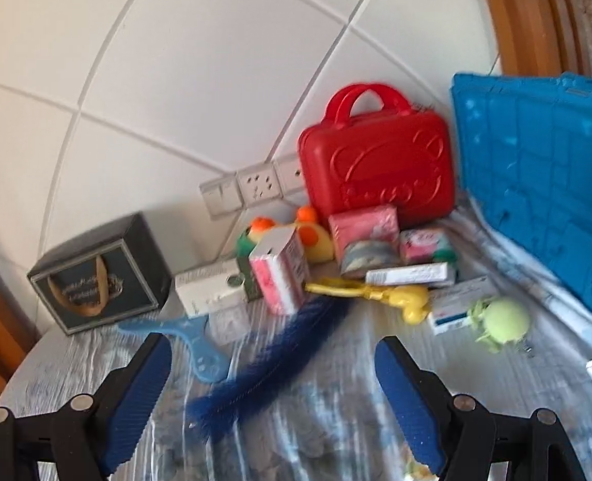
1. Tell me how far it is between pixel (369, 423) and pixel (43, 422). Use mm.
Looks like 332 mm.
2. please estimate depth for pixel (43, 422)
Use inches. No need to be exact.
The camera is 2 in from pixel (43, 422).
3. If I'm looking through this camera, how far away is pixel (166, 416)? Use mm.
Approximately 360 mm.
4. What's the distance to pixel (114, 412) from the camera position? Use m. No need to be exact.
Close to 0.06 m.
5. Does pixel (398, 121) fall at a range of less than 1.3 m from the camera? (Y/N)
Y.
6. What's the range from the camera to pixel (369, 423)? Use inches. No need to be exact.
It's roughly 12 in from the lens.
